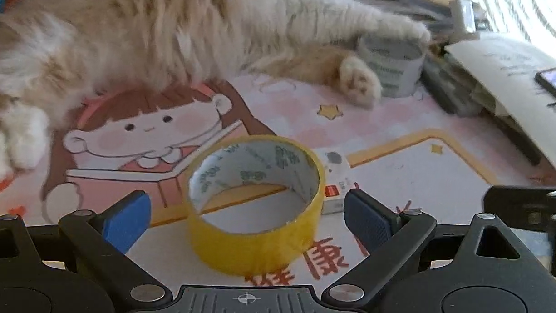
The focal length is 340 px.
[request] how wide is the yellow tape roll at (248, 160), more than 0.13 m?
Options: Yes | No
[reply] No
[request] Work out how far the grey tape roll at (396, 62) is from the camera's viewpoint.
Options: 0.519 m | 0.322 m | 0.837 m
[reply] 0.322 m
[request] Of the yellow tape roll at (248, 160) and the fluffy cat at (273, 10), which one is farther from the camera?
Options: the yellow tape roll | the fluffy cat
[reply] the fluffy cat
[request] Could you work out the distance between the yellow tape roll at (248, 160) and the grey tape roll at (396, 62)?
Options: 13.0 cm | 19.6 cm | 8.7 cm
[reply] 19.6 cm
